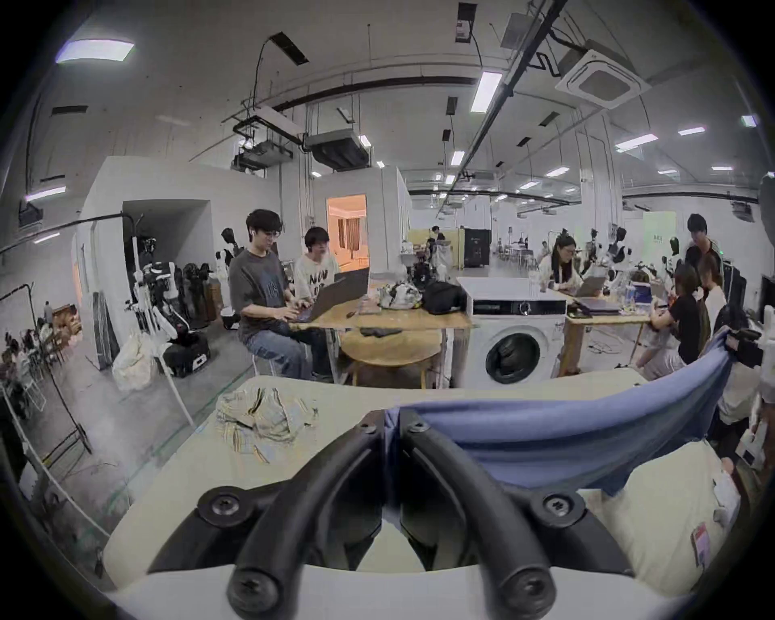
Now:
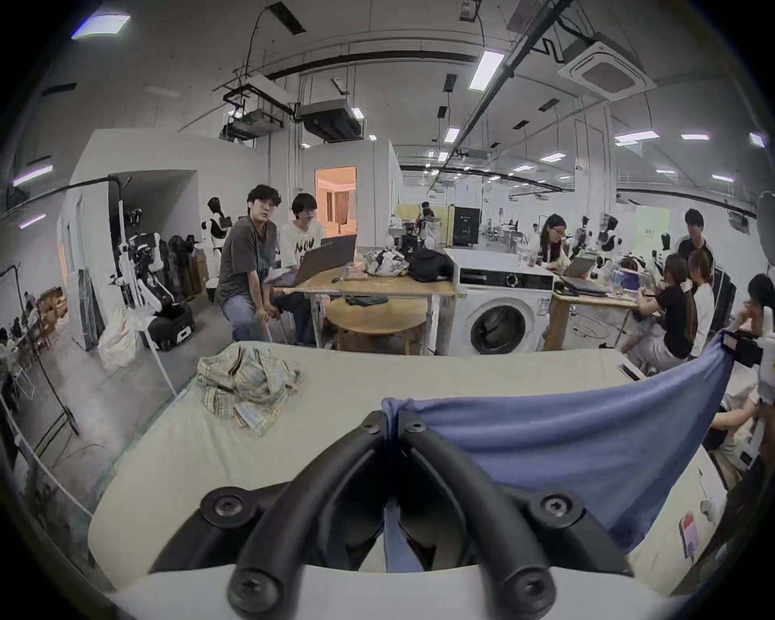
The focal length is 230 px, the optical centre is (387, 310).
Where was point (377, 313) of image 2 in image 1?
[392, 345]
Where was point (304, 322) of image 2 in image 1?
[320, 355]
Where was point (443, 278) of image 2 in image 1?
[456, 309]
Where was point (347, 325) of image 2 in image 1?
[363, 358]
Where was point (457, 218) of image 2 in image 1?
[468, 240]
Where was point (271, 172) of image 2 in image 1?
[283, 201]
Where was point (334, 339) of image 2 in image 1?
[349, 368]
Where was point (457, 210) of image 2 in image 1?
[467, 232]
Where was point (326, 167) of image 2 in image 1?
[337, 195]
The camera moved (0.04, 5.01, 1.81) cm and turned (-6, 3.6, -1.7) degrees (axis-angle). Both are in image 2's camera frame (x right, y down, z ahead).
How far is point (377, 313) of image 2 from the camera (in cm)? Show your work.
In image 1: (392, 345)
Lens distortion: small
Corrected for the turn = (392, 345) rotated by (6, -3.6, 1.7) degrees = (377, 321)
Parallax in y = 321 - 313 = 8 px, too small to triangulate
Depth ~ 157.9 cm
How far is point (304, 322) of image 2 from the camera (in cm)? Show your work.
In image 1: (320, 355)
Lens distortion: small
Corrected for the turn = (320, 355) rotated by (6, -3.6, 1.7) degrees = (304, 329)
Parallax in y = 329 - 322 = 7 px, too small to triangulate
Depth ~ 168.3 cm
